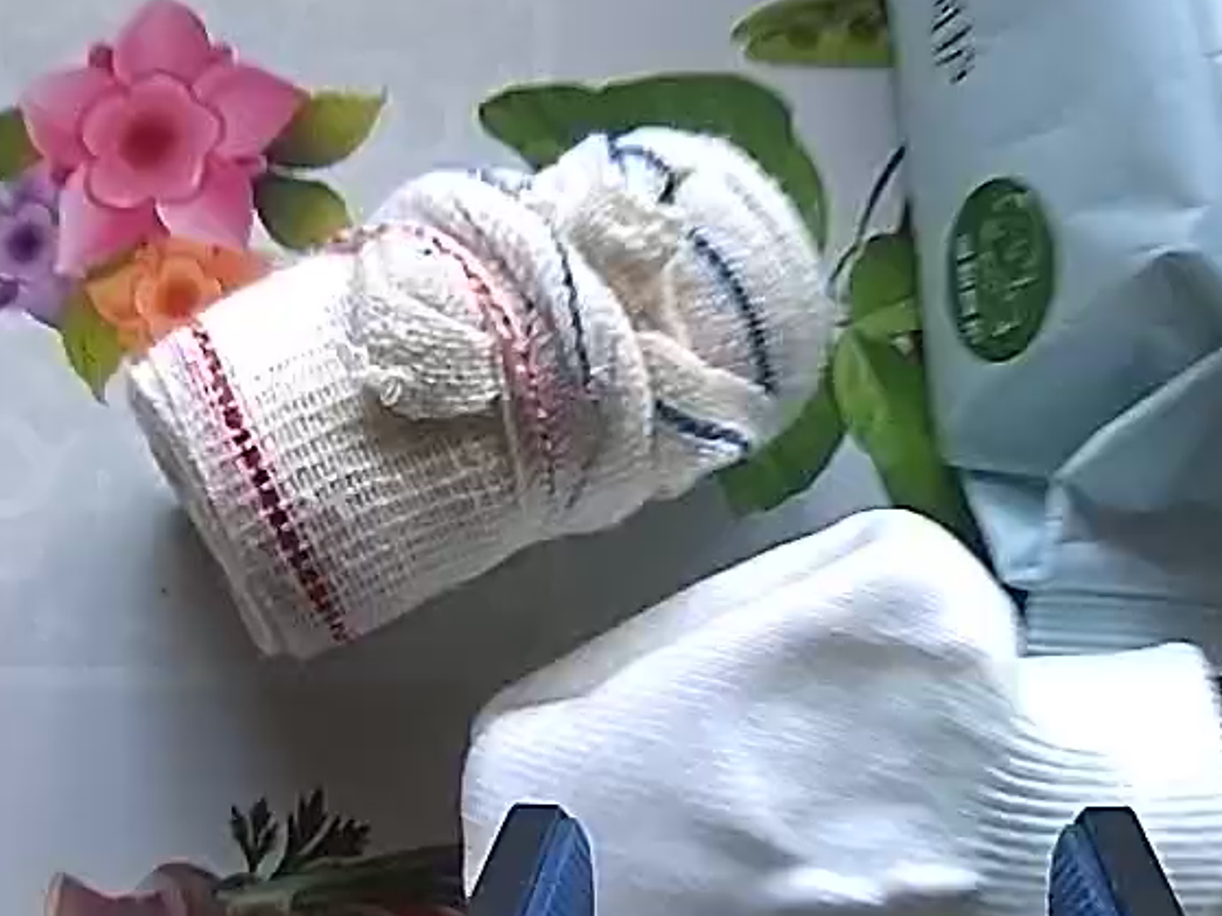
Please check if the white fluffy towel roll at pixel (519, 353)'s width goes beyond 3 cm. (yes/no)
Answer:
yes
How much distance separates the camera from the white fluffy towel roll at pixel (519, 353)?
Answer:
13.5 cm
